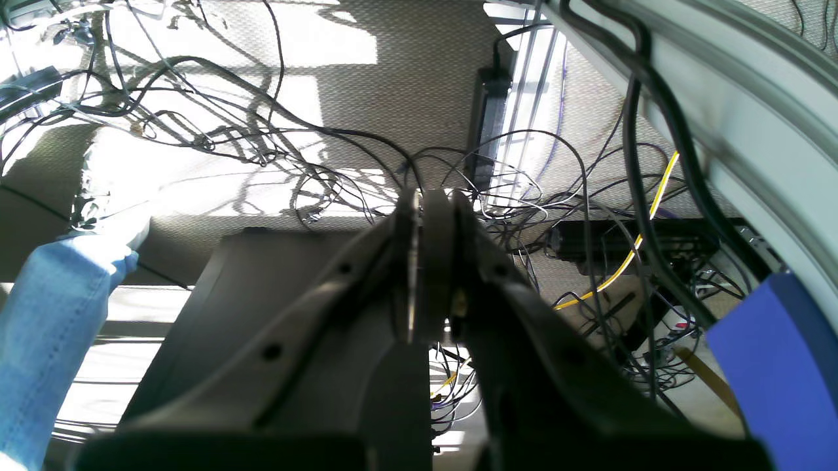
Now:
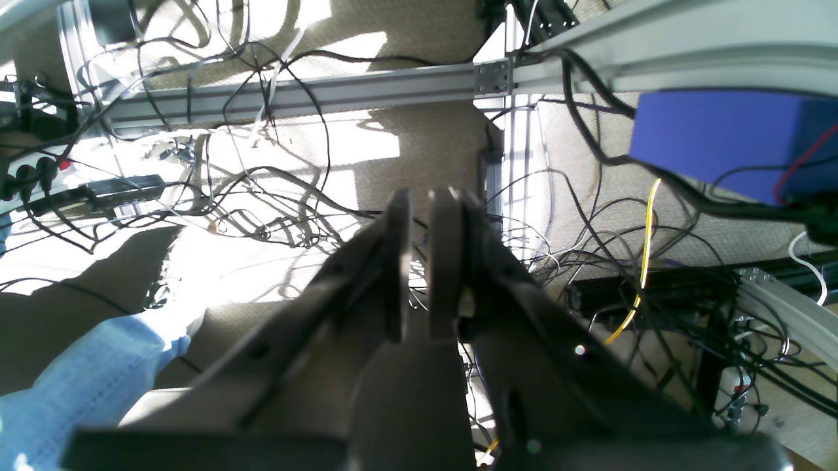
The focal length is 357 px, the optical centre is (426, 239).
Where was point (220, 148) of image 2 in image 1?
[124, 27]
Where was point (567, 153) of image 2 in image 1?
[589, 83]
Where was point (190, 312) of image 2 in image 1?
[131, 227]
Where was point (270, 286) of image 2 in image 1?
[222, 201]
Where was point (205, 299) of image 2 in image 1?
[147, 212]
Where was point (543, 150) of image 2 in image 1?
[561, 77]
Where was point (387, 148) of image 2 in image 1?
[361, 51]
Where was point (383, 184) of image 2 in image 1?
[355, 98]
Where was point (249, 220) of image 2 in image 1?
[184, 126]
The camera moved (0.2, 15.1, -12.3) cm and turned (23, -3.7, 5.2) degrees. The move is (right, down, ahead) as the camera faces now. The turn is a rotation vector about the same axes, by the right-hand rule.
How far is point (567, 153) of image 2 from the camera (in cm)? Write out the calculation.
Match in image 1: (589, 83)
Lens distortion: small
Corrected for the turn = (589, 83) rotated by (-23, 3.7, -5.2) degrees = (593, 219)
Shift in y = 219 - 153 = 66 px
Pixels from centre = 219 - 239 = -20 px
Depth = (focal length × move down - pixels from centre × move ahead) / shift = (357 × 15.1 - (-20) × (-12.3)) / 66 = (5390.7 - 246) / 66 = 5144.7 / 66 = 78.0 cm
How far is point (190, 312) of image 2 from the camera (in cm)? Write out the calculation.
Match in image 1: (131, 227)
Lens distortion: small
Corrected for the turn = (131, 227) rotated by (-23, 3.7, -5.2) degrees = (152, 401)
Shift in y = 401 - 312 = 89 px
Pixels from centre = 401 - 239 = 162 px
Depth = (focal length × move down - pixels from centre × move ahead) / shift = (357 × 15.1 - 162 × (-12.3)) / 89 = (5390.7 - (-1992.6)) / 89 = 7383.3 / 89 = 83.0 cm
